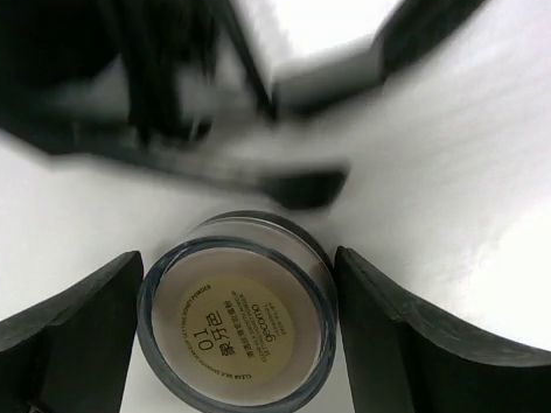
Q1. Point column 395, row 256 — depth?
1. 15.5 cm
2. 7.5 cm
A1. 1

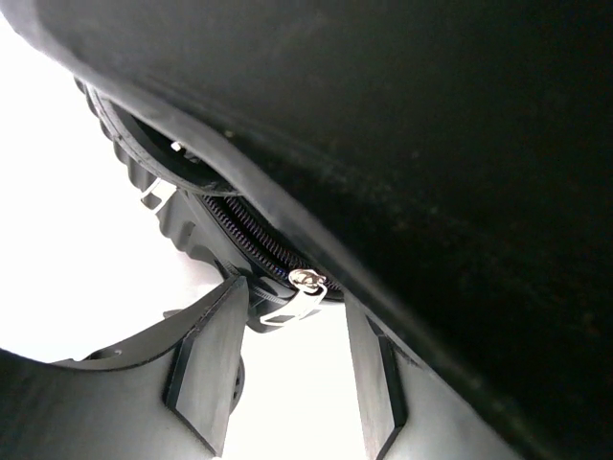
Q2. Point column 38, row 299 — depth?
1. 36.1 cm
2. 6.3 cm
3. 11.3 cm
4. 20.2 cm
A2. 4

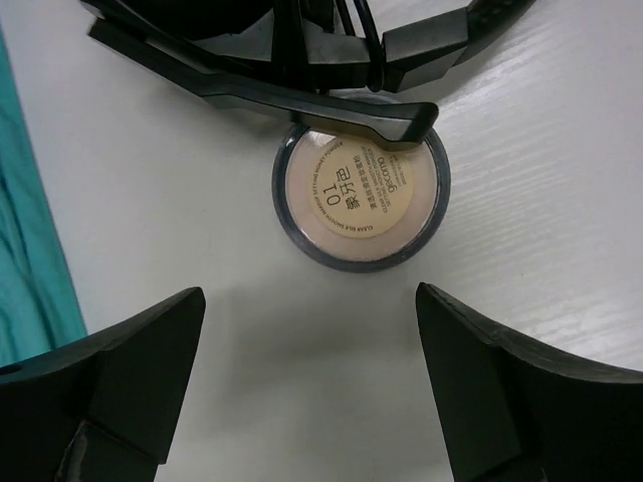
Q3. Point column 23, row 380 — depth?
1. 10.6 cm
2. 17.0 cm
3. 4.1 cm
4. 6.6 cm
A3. 4

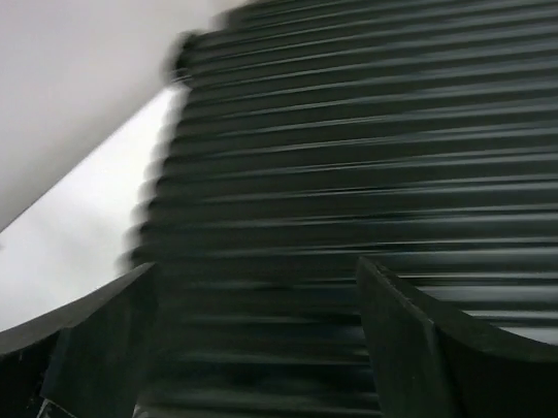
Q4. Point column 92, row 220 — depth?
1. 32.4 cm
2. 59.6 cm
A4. 2

